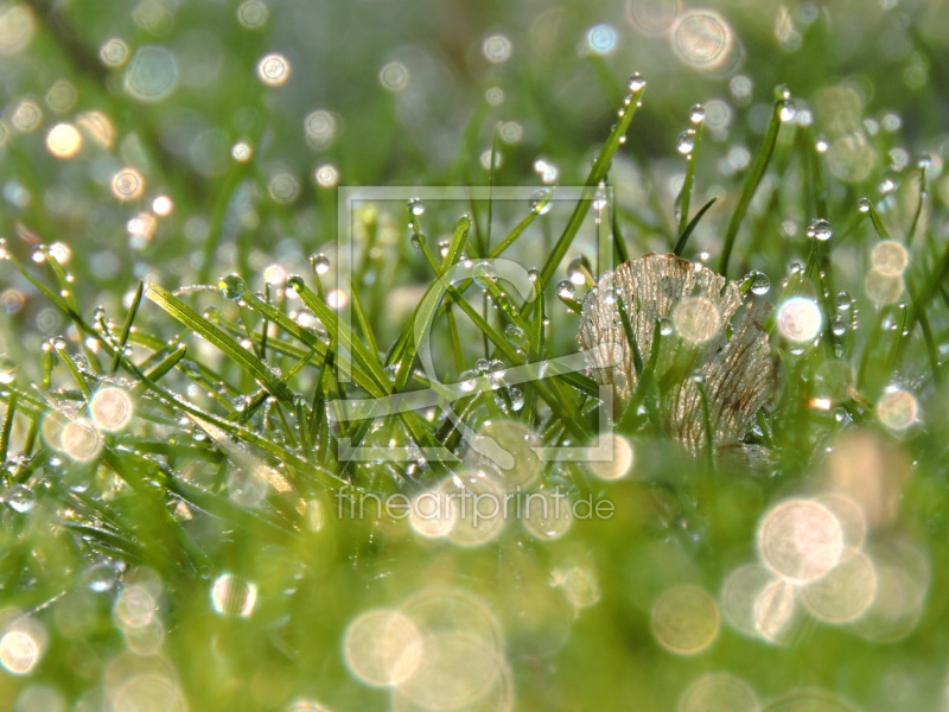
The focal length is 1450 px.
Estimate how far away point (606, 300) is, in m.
0.150
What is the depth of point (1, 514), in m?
0.145
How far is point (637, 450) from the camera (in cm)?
14.1
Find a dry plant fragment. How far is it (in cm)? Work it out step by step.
Pixel: (683, 345)
Edges: (603, 274), (755, 412)
Apparent size = √((755 - 603)² + (412 - 274)²) = 205 px
Actual size ≈ 2.1 cm
Depth = focal length × actual size / apparent size = 1450 × 2.1 / 205 = 14.9 cm
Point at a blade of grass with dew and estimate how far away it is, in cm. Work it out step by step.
Pixel: (588, 184)
Edges: (524, 315), (643, 82)
Apparent size = √((643 - 524)² + (315 - 82)²) = 262 px
Actual size ≈ 2.9 cm
Depth = focal length × actual size / apparent size = 1450 × 2.9 / 262 = 16.0 cm
